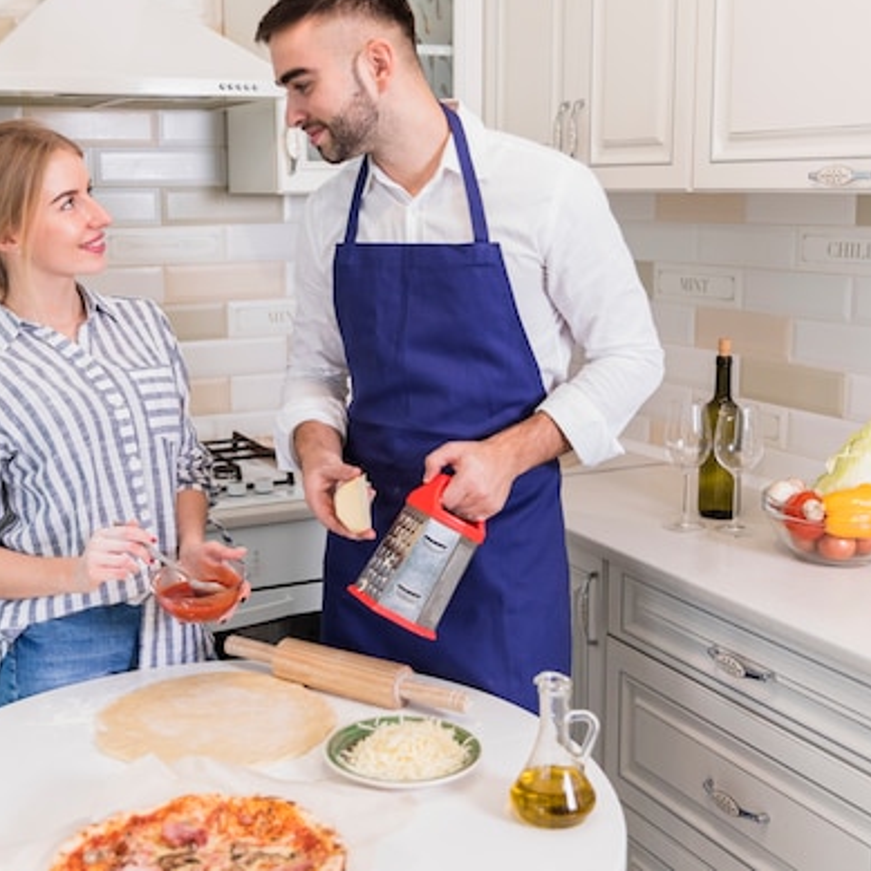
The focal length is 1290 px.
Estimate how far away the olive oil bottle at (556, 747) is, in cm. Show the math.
Edges: (567, 676), (535, 827)
Actual size ≈ 15.5 cm
Size in pixels = sqrt((567 - 535)^2 + (827 - 676)^2) = 154 px
Depth = focal length * actual size / size in pixels = 1290 * 15.5 / 154 = 129.8 cm
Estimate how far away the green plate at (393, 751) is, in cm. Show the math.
Edges: (324, 751), (481, 751)
Actual size ≈ 17.4 cm
Size in pixels = 481 - 324 = 157 px
Depth = focal length * actual size / size in pixels = 1290 * 17.4 / 157 = 143.0 cm
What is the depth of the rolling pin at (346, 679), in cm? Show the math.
Edges: (223, 644), (469, 705)
Actual size ≈ 31.8 cm
Size in pixels = sqrt((469 - 223)^2 + (705 - 644)^2) = 253 px
Depth = focal length * actual size / size in pixels = 1290 * 31.8 / 253 = 162.1 cm
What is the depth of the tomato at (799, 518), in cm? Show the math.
Edges: (806, 489), (806, 539)
Actual size ≈ 8.2 cm
Size in pixels = 539 - 489 = 50 px
Depth = focal length * actual size / size in pixels = 1290 * 8.2 / 50 = 211.6 cm
